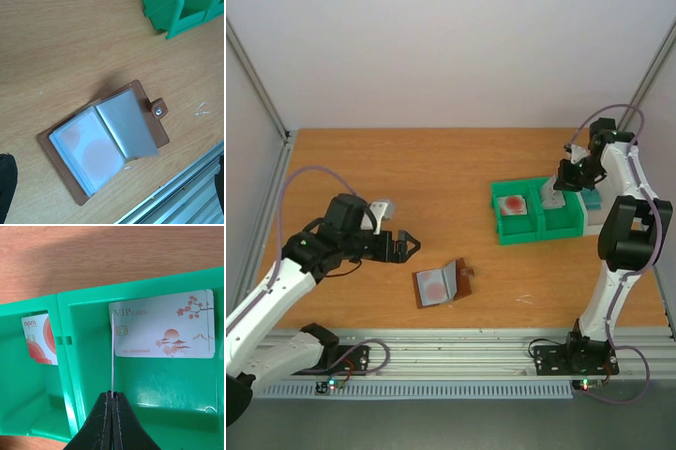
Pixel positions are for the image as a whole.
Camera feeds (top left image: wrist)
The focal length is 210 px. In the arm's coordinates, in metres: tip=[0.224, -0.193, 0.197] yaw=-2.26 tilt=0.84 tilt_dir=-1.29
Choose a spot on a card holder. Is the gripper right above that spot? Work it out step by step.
Card holder: pixel (62, 175)
Where the gripper would land: (33, 147)
Gap right in the picture ≈ 0.037 m
Gap up in the picture ≈ -0.033 m
Picture right, in the arm's axes = (cos(yaw), sin(yaw)) = (cos(-2.26), sin(-2.26)) = (-0.636, -0.772)
Picture up, in the arm's axes = (-sin(yaw), cos(yaw)) = (0.772, -0.636)
Move = gap right × picture right + gap up × picture up = 0.037 × (-0.636, -0.772) + (-0.033) × (0.772, -0.636) = (-0.049, -0.008) m
New position = tip + move = (0.224, -0.193) + (-0.049, -0.008) = (0.175, -0.201) m
Distance to move = √((-0.049)² + (-0.008)²) = 0.050 m
Lined up (within 0.02 m)? 0.050 ≥ 0.02, so no
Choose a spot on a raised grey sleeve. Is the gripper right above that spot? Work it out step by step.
Raised grey sleeve: pixel (127, 126)
Where the gripper would land: (33, 147)
Gap right in the picture ≈ 0.111 m
Gap up in the picture ≈ 0.028 m
Picture right, in the arm's axes = (cos(yaw), sin(yaw)) = (cos(-2.26), sin(-2.26)) = (-0.636, -0.772)
Picture up, in the arm's axes = (-sin(yaw), cos(yaw)) = (0.772, -0.636)
Move = gap right × picture right + gap up × picture up = 0.111 × (-0.636, -0.772) + 0.028 × (0.772, -0.636) = (-0.049, -0.104) m
New position = tip + move = (0.224, -0.193) + (-0.049, -0.104) = (0.175, -0.297) m
Distance to move = √((-0.049)² + (-0.104)²) = 0.115 m
Lined up (within 0.02 m)? 0.115 ≥ 0.02, so no
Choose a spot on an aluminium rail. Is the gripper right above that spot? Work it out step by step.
Aluminium rail: pixel (198, 175)
Where the gripper would land: (33, 147)
Gap right in the picture ≈ 0.293 m
Gap up in the picture ≈ -0.054 m
Picture right, in the arm's axes = (cos(yaw), sin(yaw)) = (cos(-2.26), sin(-2.26)) = (-0.636, -0.772)
Picture up, in the arm's axes = (-sin(yaw), cos(yaw)) = (0.772, -0.636)
Move = gap right × picture right + gap up × picture up = 0.293 × (-0.636, -0.772) + (-0.054) × (0.772, -0.636) = (-0.228, -0.192) m
New position = tip + move = (0.224, -0.193) + (-0.228, -0.192) = (-0.004, -0.385) m
Distance to move = √((-0.228)² + (-0.192)²) = 0.298 m
Lined up (within 0.02 m)? 0.298 ≥ 0.02, so no
